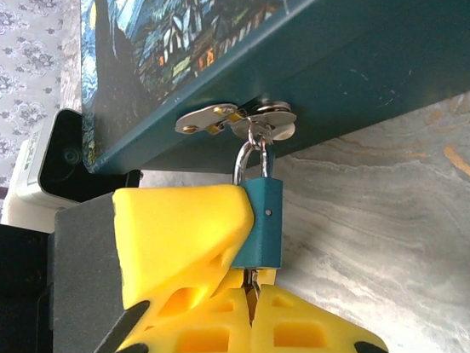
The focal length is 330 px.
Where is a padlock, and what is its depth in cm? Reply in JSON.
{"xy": [262, 221], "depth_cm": 9.1}
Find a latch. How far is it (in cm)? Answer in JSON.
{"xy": [228, 120], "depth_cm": 9.5}
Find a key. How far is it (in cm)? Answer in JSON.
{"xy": [251, 280], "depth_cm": 9.9}
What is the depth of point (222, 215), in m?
0.090
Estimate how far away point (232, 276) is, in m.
0.097
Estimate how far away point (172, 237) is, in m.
0.086
